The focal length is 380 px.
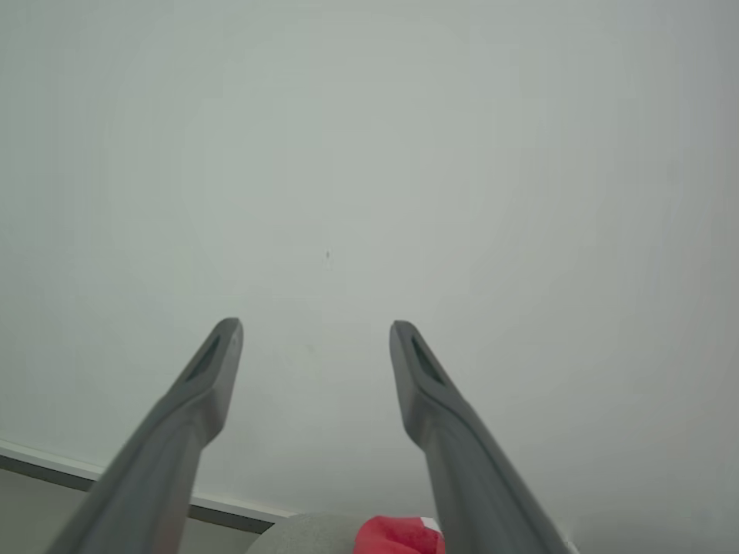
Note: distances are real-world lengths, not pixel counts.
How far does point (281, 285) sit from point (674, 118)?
1.856 ft

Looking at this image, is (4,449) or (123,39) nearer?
(123,39)

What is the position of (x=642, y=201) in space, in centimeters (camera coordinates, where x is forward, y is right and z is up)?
(54.9, 36.8, 10.2)

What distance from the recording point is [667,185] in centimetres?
54.4

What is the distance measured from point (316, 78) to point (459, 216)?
0.263 meters

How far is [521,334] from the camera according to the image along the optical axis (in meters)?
0.606

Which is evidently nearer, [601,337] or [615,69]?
[615,69]

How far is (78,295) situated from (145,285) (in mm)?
113

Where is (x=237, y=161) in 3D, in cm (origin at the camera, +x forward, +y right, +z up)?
(49.0, -17.9, 15.6)

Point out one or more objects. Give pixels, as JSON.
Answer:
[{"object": "garment", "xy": [396, 538]}]

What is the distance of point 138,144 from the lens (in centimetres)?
47.0

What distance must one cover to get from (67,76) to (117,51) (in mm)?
79

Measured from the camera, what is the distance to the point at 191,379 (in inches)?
3.25

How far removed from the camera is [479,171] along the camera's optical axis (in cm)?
52.1

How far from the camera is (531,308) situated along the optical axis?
1.946 feet

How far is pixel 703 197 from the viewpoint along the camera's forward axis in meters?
0.553

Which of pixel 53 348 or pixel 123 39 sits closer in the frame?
pixel 123 39

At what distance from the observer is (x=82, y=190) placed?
481 millimetres
